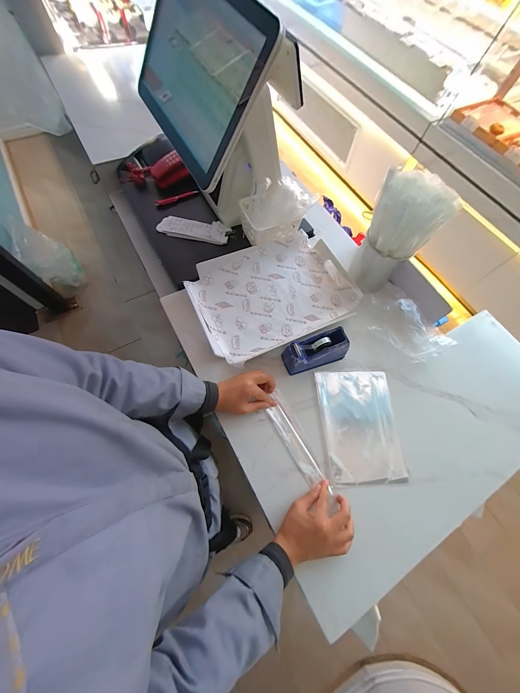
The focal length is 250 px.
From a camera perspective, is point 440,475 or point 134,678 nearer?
point 134,678

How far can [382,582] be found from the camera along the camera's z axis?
1.382 ft

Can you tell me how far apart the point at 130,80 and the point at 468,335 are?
1986 millimetres

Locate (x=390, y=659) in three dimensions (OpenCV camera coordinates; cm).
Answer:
(54.9, 132.2, 104.1)

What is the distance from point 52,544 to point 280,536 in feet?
1.112

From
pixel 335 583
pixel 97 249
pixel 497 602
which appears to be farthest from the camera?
pixel 97 249

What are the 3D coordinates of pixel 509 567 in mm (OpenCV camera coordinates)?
(1202, 1069, 1190)

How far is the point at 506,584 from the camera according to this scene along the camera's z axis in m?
1.159

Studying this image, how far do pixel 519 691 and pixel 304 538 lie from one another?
1420mm

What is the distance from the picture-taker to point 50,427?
0.681 feet

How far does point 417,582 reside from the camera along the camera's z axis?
1246mm

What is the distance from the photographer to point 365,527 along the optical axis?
458 mm

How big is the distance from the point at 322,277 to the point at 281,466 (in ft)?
1.553

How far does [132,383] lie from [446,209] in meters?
0.602

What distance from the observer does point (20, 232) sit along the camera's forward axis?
1.363 meters

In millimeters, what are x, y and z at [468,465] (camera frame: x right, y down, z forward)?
(424, 242, 500)

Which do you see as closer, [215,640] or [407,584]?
[215,640]

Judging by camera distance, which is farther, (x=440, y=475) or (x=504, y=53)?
(x=504, y=53)

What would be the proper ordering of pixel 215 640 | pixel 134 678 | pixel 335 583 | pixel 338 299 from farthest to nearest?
pixel 338 299, pixel 335 583, pixel 215 640, pixel 134 678

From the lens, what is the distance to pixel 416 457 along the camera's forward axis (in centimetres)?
51.4

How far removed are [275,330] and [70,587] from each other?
0.496 meters

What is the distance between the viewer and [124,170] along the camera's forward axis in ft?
2.546

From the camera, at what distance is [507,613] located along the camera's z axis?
3.578 feet
